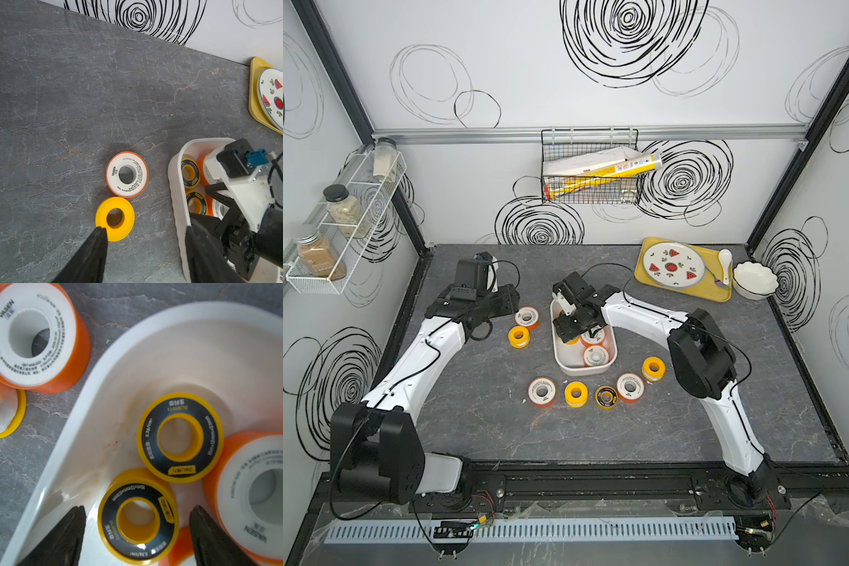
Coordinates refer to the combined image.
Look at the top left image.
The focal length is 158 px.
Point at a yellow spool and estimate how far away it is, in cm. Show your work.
Position in the image: (128, 220)
Edge pixels: (102, 201), (129, 233)
Span in pixels = sqrt((129 - 102)^2 + (233 - 201)^2) = 42 px
True span: about 6.0 cm
Distance = focal length * true span / span in pixels = 158 * 6.0 / 42 = 22.6 cm
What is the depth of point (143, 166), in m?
0.275
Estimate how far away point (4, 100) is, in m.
0.252
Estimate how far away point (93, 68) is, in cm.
31.8
